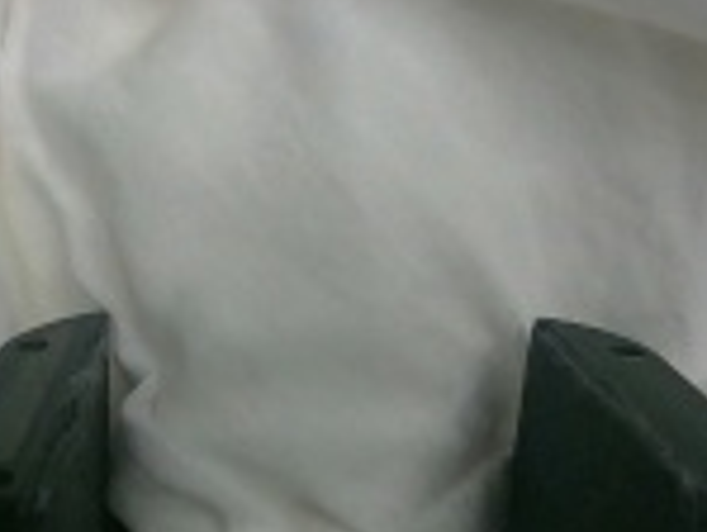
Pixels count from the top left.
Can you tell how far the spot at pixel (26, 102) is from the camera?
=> 11.7 cm
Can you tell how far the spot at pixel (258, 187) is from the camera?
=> 11.4 cm
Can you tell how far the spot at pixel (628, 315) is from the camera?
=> 11.7 cm
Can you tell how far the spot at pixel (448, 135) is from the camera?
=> 12.2 cm
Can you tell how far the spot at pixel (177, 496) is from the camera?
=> 9.5 cm
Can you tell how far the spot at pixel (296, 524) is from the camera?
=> 9.6 cm
